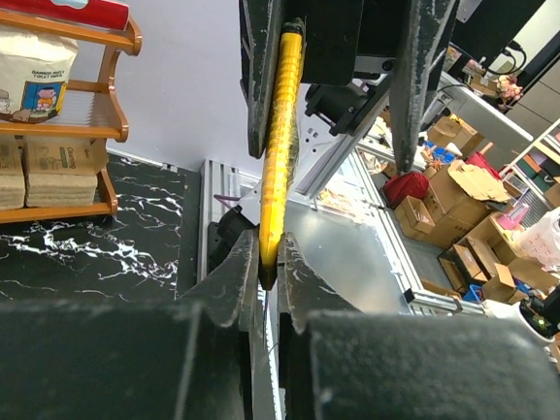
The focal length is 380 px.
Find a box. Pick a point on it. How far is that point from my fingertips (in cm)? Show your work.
Where the fingertips would meet: pixel (266, 240), depth ~ 14.9 cm
Box: pixel (415, 220), depth ~ 275.2 cm
Forward = object depth - fingertip depth = 275.2 - 14.9 = 260.3 cm
Right of the fingertips ~ 105.6 cm
Down from the fingertips ~ 19.9 cm
Distance = sqrt(forward**2 + right**2 + down**2) = sqrt(260.3**2 + 105.6**2 + 19.9**2) = 281.6 cm
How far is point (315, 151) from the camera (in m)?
0.577
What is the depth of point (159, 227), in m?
0.715
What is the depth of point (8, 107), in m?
0.501
